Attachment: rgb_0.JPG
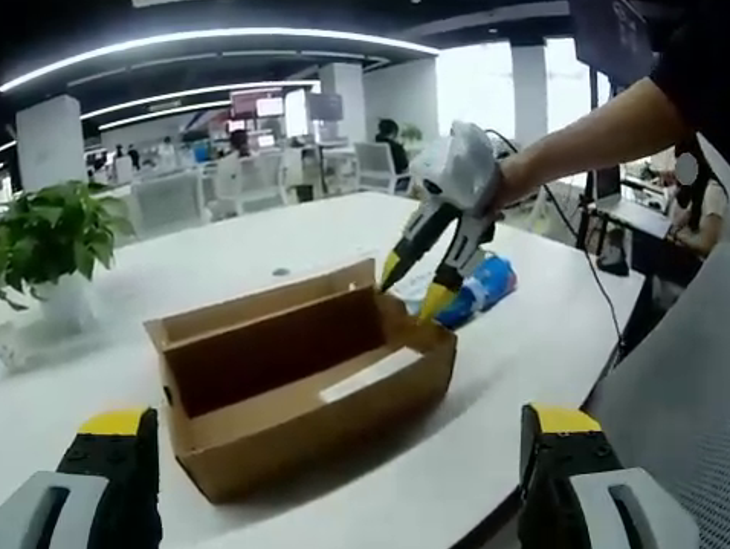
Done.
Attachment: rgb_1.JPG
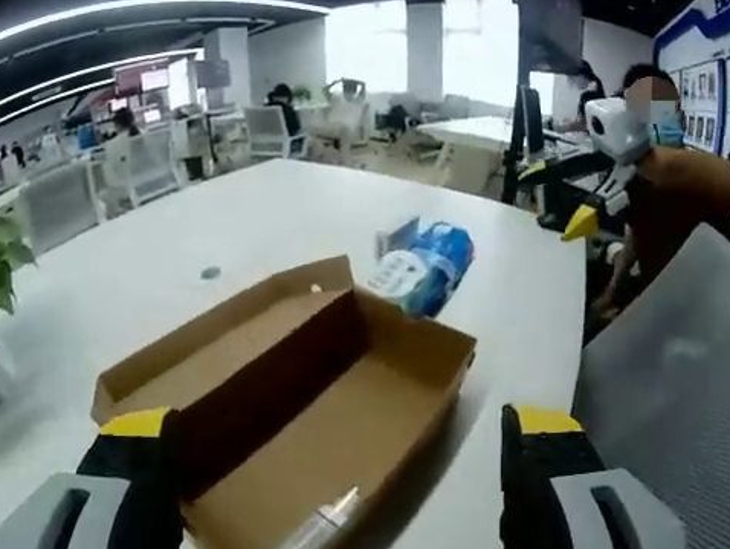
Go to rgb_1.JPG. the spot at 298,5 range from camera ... 412 cm.
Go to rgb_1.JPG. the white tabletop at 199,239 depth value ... 65 cm.
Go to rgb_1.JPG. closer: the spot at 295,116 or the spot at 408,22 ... The spot at 295,116.
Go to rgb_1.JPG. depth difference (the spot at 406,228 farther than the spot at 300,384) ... 25 cm.
